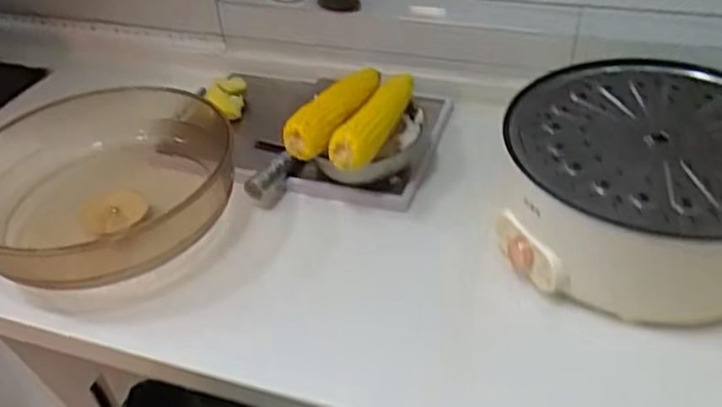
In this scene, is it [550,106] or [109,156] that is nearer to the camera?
[550,106]

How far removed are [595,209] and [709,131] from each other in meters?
0.209

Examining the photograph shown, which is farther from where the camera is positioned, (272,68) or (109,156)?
(272,68)

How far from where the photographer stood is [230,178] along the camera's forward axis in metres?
0.884

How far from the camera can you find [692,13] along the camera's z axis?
947 millimetres

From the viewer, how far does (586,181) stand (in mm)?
695

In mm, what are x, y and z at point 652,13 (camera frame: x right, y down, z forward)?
(426, -278, 966)

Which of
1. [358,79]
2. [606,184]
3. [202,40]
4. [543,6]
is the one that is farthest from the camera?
[202,40]

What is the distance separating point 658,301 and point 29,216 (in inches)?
30.10

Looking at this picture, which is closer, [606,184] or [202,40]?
[606,184]

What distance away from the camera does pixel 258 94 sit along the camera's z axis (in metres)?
1.099

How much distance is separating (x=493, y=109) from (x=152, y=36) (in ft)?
1.982

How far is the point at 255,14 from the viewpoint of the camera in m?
1.077

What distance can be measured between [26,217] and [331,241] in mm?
399

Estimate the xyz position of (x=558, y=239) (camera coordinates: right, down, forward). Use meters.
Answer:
(0.210, 0.038, 0.700)

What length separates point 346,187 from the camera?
0.898 meters

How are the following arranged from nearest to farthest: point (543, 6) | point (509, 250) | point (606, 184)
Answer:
point (606, 184) < point (509, 250) < point (543, 6)

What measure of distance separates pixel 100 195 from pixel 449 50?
551 millimetres

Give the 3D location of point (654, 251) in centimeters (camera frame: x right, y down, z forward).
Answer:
(28.4, 4.6, 63.8)

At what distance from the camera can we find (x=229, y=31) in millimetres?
1111

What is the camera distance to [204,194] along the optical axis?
792mm

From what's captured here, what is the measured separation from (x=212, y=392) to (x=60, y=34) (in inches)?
30.87

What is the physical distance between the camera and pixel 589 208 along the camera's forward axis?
0.658 meters
